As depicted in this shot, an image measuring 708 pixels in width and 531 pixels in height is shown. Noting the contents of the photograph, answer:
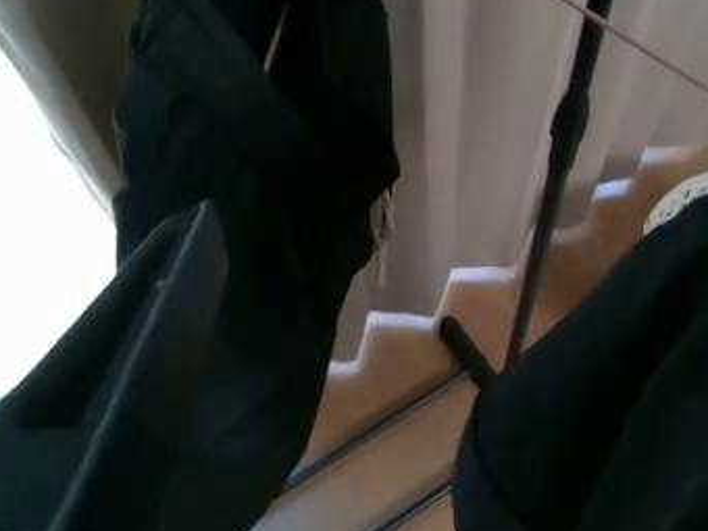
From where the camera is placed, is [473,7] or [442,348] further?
[442,348]

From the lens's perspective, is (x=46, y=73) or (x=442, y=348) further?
(x=442, y=348)

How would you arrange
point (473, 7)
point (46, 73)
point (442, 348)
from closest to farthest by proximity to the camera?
point (46, 73) < point (473, 7) < point (442, 348)

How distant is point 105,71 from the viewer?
589 mm

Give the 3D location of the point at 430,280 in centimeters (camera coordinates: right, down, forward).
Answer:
(14.3, 2.4, 125.7)

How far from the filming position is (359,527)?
120.1 centimetres

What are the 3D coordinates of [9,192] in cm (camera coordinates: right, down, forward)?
(-46.9, -10.2, 96.1)

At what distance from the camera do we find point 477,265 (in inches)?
54.64

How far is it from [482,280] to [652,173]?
0.497 metres

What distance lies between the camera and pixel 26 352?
1.264 m

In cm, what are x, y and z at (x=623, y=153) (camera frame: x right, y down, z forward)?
(55.2, -23.2, 133.9)

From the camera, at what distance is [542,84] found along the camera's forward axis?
1.001 meters

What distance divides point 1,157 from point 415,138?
540mm

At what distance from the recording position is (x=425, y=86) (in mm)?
835

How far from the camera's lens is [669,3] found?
978mm

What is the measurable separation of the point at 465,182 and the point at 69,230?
62.5cm

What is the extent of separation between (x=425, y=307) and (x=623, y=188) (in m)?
0.563

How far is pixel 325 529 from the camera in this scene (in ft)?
3.955

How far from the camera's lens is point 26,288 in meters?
1.132

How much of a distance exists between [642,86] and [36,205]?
997mm

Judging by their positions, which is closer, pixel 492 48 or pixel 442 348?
pixel 492 48

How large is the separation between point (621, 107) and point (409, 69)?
0.544 metres

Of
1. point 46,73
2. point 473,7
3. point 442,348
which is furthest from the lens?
point 442,348
